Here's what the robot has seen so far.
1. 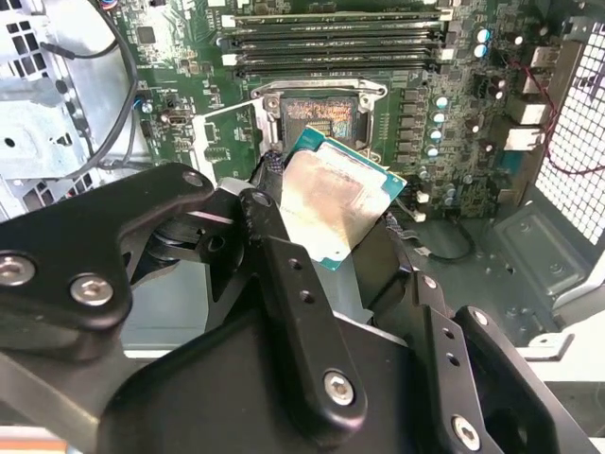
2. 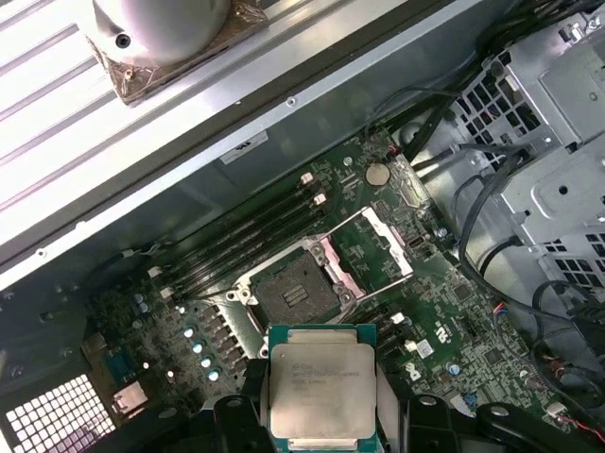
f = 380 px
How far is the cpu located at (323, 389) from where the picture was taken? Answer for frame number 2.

about 152 mm

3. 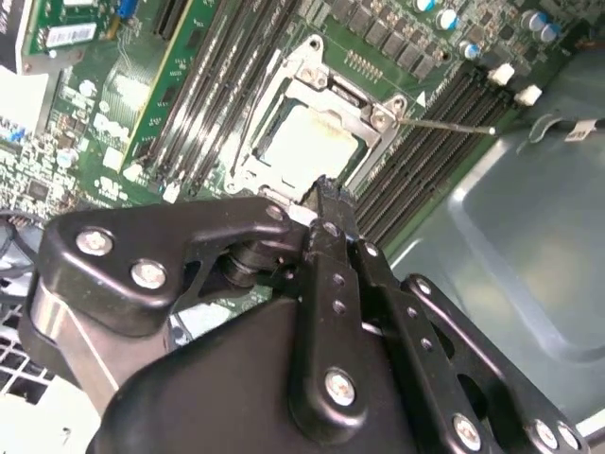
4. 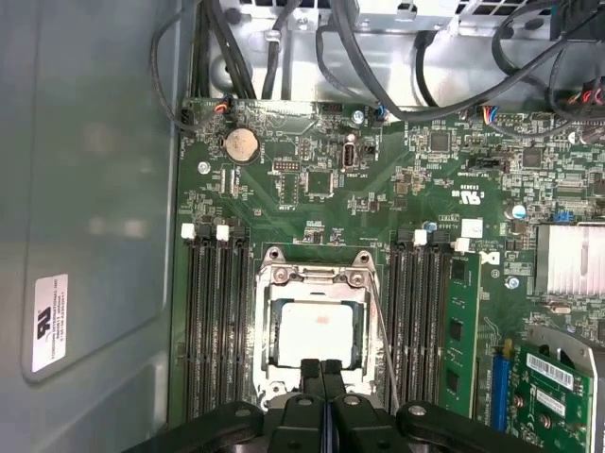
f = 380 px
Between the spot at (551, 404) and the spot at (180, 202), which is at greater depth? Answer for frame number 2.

the spot at (551, 404)

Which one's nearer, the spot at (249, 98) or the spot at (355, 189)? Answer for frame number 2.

the spot at (249, 98)

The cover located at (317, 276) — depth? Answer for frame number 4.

about 227 mm

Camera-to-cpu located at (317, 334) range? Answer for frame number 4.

about 225 mm

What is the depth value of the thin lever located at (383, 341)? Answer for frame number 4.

about 231 mm

